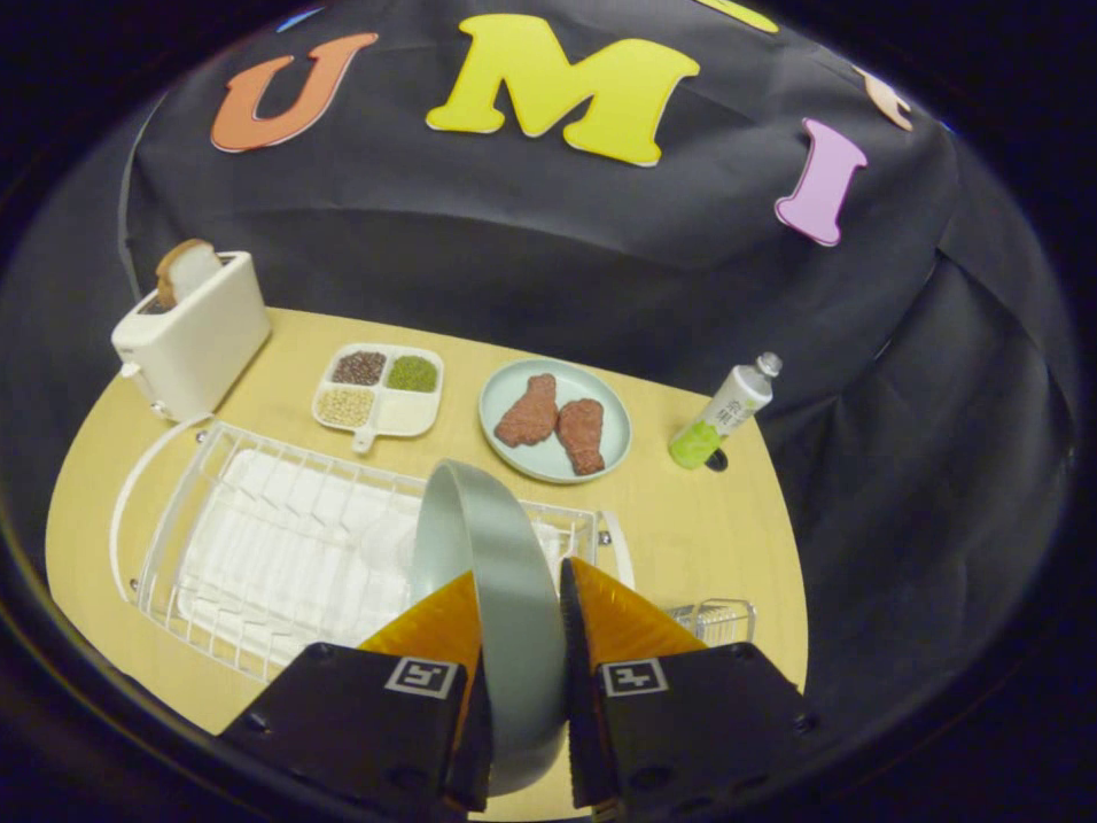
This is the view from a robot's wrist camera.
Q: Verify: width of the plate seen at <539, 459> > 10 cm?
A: yes
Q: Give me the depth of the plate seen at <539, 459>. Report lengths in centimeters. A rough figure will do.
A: I'd estimate 45 cm.
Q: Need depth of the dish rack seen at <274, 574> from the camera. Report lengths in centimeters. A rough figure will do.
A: Around 26 cm.
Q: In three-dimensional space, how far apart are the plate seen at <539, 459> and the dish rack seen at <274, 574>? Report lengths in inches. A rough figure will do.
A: 14 in or so.
